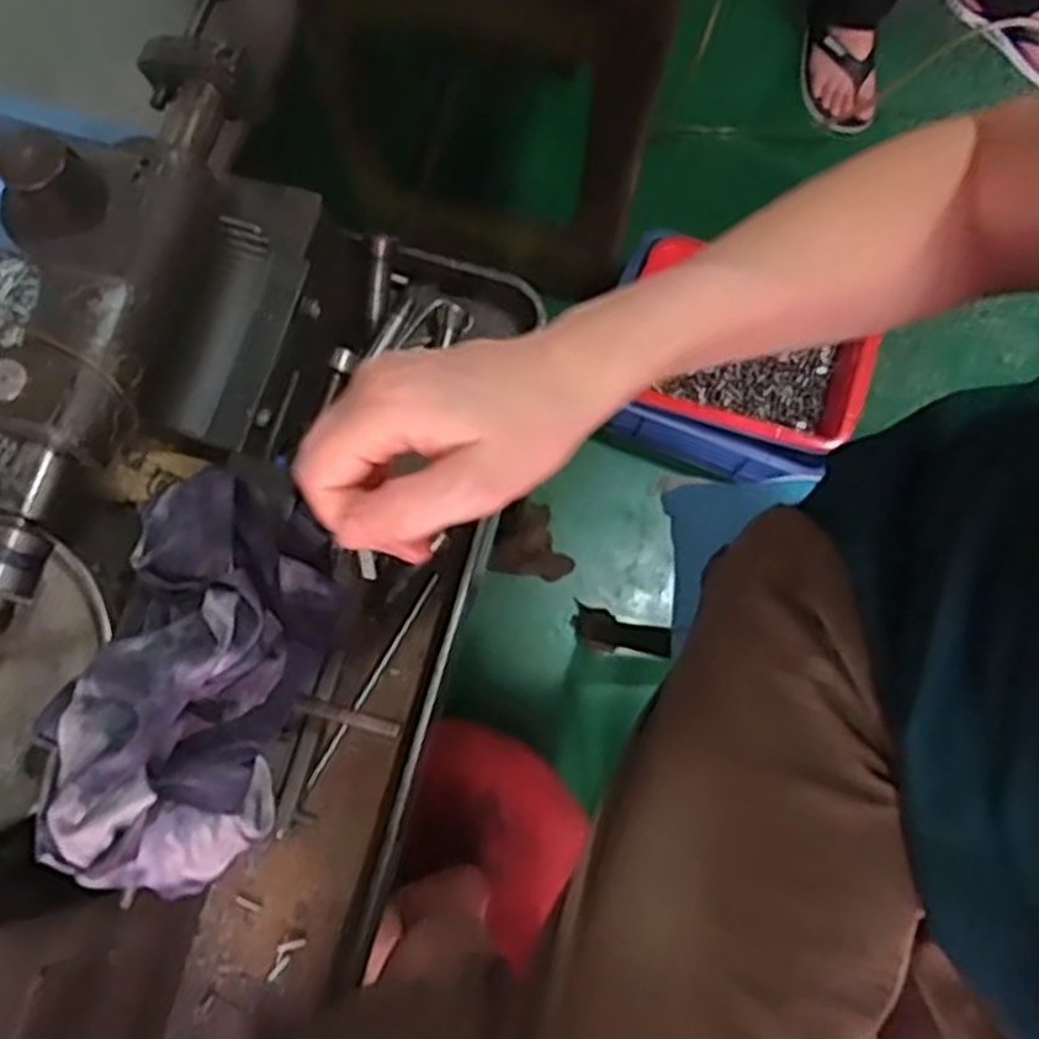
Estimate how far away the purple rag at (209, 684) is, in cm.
38.4
